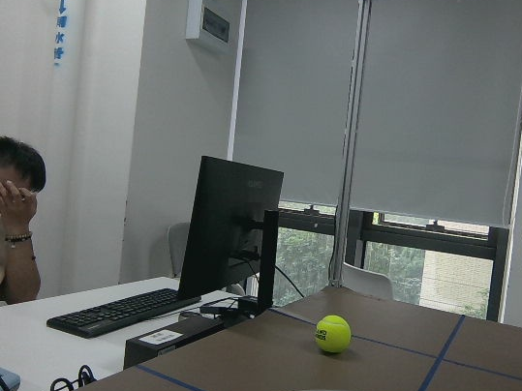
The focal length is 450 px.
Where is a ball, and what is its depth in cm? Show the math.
Location: (332, 337)
Endpoints: (333, 315), (333, 352)
Size in pixels = 352 - 315 = 37 px
True size ≈ 6.7 cm
Distance = focal length · true size / size in pixels = 450 · 6.7 / 37 = 81.5 cm
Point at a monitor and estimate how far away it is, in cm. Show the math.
Location: (233, 225)
Endpoints: (226, 285), (247, 164)
Size in pixels = √((247 - 226)² + (285 - 164)²) = 123 px
True size ≈ 31.3 cm
Distance = focal length · true size / size in pixels = 450 · 31.3 / 123 = 114.5 cm
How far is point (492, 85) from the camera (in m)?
2.341
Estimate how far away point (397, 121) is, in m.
2.519
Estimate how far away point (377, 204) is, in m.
2.568
